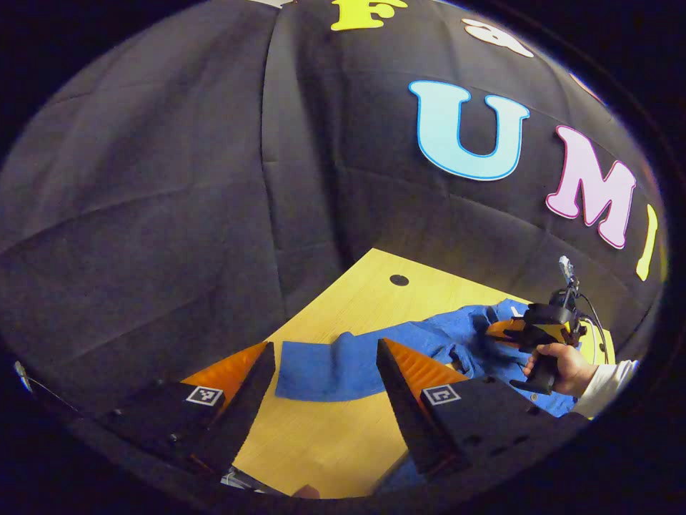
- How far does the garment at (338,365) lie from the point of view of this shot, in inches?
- 13.5 inches.
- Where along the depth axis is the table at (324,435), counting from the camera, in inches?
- 8.6 inches.
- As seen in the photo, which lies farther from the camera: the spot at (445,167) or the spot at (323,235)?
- The spot at (323,235).
